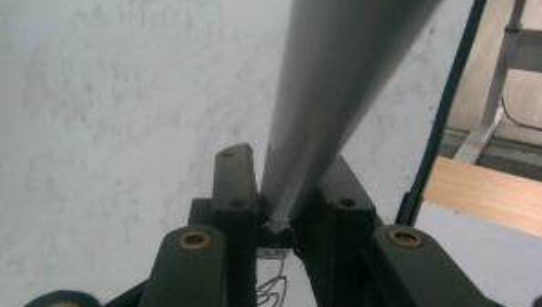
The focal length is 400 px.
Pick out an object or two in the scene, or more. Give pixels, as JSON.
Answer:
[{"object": "slim grey marker pen", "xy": [347, 55]}]

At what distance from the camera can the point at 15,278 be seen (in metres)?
0.21

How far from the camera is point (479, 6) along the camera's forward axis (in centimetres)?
15.5

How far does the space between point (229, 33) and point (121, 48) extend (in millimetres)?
75

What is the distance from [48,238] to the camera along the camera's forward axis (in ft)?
0.67

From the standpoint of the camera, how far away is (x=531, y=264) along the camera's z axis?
26.8 centimetres

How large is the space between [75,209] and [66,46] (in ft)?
0.39

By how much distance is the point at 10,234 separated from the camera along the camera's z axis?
21.9cm

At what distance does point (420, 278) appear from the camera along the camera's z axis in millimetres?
64

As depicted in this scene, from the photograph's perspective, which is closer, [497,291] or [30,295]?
[30,295]

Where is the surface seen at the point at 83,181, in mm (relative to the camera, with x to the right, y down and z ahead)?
(-103, 15, 208)

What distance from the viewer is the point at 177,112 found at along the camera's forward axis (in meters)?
0.20

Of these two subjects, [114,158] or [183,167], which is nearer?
[183,167]

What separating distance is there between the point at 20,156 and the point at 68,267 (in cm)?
9.1

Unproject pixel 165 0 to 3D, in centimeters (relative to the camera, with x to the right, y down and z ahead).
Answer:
(-6.2, -8.9, 22.8)

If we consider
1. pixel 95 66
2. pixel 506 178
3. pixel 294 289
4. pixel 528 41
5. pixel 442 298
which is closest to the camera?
pixel 442 298

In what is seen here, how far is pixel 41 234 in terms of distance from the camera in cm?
20.8
